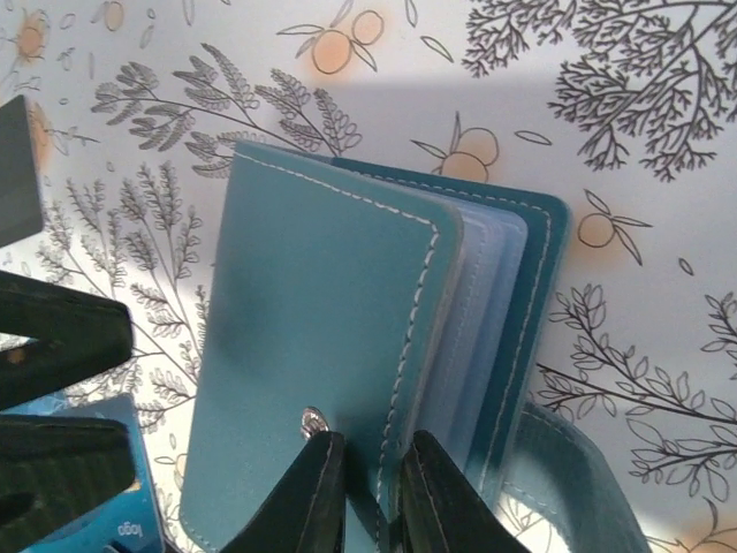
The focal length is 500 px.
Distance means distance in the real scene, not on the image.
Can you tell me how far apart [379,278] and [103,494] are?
64 mm

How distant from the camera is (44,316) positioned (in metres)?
0.10

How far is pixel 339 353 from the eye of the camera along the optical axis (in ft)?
0.30

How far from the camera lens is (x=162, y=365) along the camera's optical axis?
0.520 feet

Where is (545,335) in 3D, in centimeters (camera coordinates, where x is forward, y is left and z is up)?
(10.3, -3.7, -1.2)

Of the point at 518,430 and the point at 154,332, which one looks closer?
the point at 518,430

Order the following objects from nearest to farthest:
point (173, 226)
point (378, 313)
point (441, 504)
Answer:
point (441, 504), point (378, 313), point (173, 226)

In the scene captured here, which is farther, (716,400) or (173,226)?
(173,226)

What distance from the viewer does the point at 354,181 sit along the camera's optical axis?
90 millimetres

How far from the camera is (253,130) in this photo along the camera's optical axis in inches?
5.39

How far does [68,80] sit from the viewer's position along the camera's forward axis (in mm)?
176

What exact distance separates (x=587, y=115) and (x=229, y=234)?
0.271ft

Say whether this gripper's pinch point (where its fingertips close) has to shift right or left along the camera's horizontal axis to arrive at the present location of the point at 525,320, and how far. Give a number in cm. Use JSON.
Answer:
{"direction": "right", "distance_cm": 2.9}

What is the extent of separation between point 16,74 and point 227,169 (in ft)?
0.39

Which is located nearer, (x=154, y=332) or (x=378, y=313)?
(x=378, y=313)

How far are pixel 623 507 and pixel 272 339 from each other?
7.7cm

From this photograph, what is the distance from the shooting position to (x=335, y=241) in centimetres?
9.3

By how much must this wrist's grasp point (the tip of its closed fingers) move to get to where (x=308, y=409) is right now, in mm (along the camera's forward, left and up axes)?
(5, 14, 8)

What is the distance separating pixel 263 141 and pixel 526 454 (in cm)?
10.3

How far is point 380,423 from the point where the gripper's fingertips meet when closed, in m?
0.01

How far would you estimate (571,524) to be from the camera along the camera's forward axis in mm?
98

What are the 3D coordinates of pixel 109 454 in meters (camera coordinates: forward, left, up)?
(0.085, 0.045, -0.031)

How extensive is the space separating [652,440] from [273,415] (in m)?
0.08

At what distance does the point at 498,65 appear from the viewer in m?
0.10

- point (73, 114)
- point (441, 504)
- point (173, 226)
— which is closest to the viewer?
point (441, 504)

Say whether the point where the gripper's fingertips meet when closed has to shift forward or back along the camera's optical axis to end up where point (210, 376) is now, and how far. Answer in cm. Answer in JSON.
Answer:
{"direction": "forward", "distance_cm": 3.2}

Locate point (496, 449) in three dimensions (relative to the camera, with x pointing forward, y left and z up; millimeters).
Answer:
(100, -26, -35)
